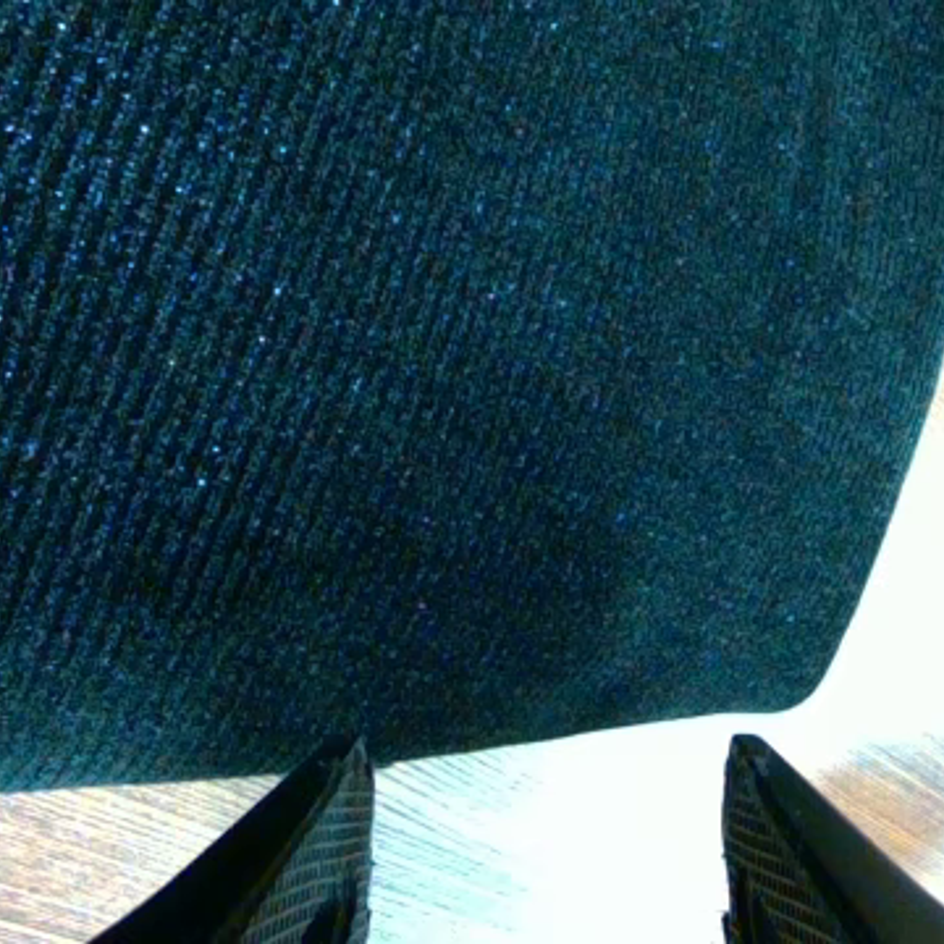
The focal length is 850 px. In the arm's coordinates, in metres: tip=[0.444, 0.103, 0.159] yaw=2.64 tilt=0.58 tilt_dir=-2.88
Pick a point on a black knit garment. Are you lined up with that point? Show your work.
Black knit garment: at (329, 350)
Where the gripper would land: (440, 679)
Offset right in the picture ≈ -0.019 m
Offset up in the picture ≈ 0.048 m
Picture right, in the arm's axes = (cos(yaw), sin(yaw)) = (cos(2.64), sin(2.64)) = (-0.877, 0.481)
Picture up, in the arm's axes = (-sin(yaw), cos(yaw)) = (-0.481, -0.877)
Move = offset right × picture right + offset up × picture up = -0.019 × (-0.877, 0.481) + 0.048 × (-0.481, -0.877) = (-0.006, -0.051) m
Goal = tip + move = (0.444, 0.103) + (-0.006, -0.051) = (0.438, 0.052) m
Length of the move = √((-0.006)² + (-0.051)²) = 0.051 m
Lined up (within 0.02 m)? 0.051 ≥ 0.02, so no
